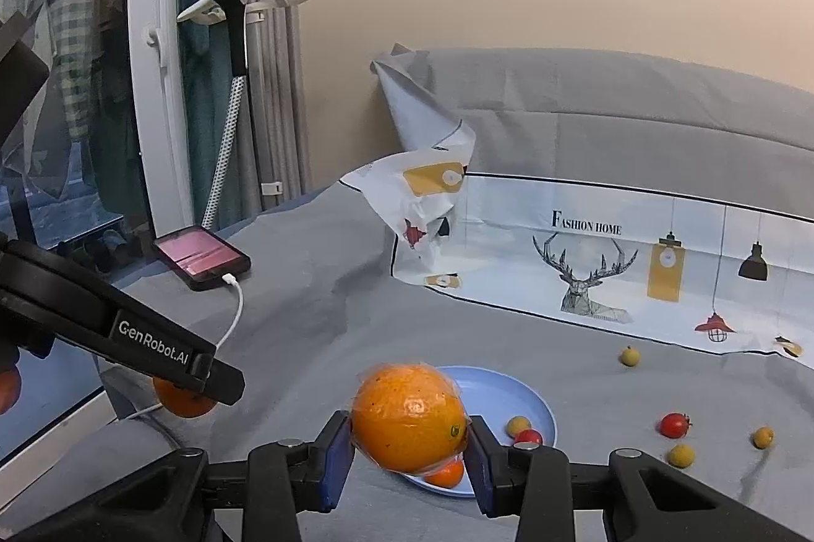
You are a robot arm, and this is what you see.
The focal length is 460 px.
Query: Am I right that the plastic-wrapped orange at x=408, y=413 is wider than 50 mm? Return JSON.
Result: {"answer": false}
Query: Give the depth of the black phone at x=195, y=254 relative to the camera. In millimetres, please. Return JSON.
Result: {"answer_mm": 504}
